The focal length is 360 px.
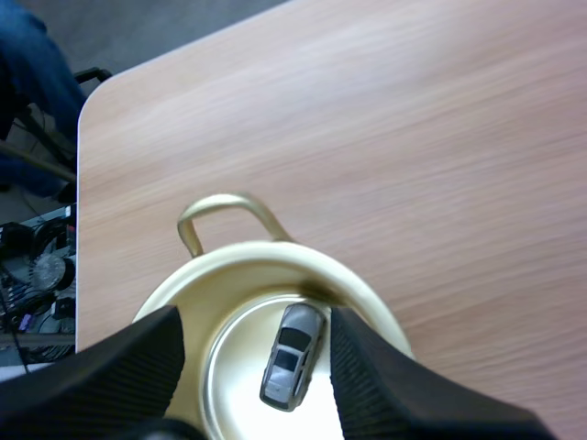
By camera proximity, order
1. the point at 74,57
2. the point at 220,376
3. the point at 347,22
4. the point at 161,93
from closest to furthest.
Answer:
the point at 220,376 < the point at 347,22 < the point at 161,93 < the point at 74,57

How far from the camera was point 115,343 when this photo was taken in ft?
0.279

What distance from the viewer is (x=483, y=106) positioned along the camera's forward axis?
244 mm

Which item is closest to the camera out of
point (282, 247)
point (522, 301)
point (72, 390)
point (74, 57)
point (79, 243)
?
point (72, 390)

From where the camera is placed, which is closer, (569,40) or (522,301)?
(522,301)

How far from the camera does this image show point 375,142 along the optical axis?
0.261 meters

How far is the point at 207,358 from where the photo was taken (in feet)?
0.790

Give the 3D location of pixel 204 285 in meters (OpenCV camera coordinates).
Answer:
(-0.053, 0.036, 0.209)

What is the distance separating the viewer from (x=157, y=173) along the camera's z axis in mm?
312

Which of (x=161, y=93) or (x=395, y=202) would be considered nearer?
(x=395, y=202)

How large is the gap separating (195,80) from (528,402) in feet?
1.144

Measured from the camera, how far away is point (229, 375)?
23.7 centimetres

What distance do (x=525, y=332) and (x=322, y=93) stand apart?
21.8 cm

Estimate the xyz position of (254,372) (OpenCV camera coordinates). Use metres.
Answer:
(-0.027, 0.099, 0.234)

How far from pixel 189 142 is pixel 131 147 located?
6.3 centimetres

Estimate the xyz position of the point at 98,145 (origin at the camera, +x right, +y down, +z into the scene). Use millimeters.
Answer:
(-192, -77, 344)

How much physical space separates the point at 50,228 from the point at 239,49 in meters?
0.955

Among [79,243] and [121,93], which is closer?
[79,243]

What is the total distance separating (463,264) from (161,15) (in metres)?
1.633

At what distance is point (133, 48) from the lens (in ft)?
4.689

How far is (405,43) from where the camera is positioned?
0.275m

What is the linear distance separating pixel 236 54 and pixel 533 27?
0.235 meters

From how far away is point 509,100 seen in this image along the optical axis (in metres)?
0.240
